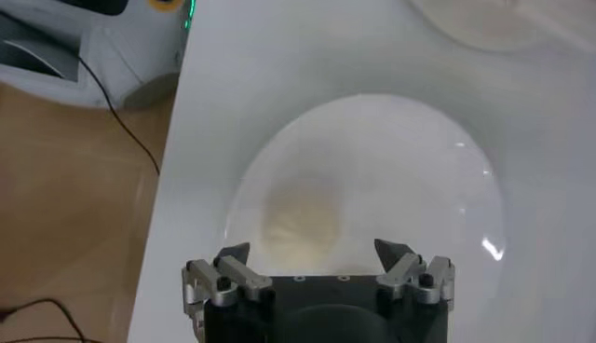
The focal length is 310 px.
Measured from the camera, the spot at x=266, y=60 is 30.6 centimeters away.
Of the spot at x=189, y=161 and the spot at x=104, y=209, the more remote from the camera is the spot at x=104, y=209.
The z-distance from the camera to the baozi at x=300, y=222 is 32.0 centimeters.
From the viewpoint of this photo, the spot at x=285, y=75 is 31.0 centimeters away.
The Euclidean distance from the baozi at x=300, y=222 to the spot at x=297, y=40 measures 18.4 centimeters.
